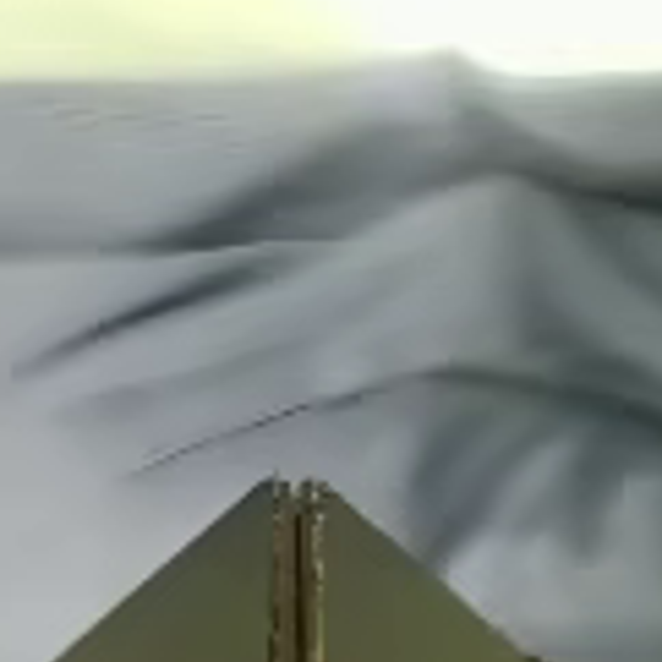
<question>Quick one: depth of pixel (183, 358) (centimetres)?</question>
<answer>The depth is 28.8 cm.</answer>
<question>Please report the distance between the lens and pixel (216, 183). Answer in centimetres.</question>
<answer>About 27.8 cm.</answer>
<question>Which is more close to camera, pixel (314, 440) or pixel (123, 243)?</question>
<answer>The closer one is pixel (123, 243).</answer>
<question>How far back from the lens is pixel (336, 144) (centimetres)?</question>
<answer>Looks like 29.5 cm.</answer>
<question>How far does pixel (232, 276) lie from the point of view of this shot (centimetres)?</question>
<answer>I'd say 29.0 cm.</answer>
<question>Along the viewing direction, how far away is pixel (309, 161) (centimetres)?</question>
<answer>Roughly 29.2 cm.</answer>
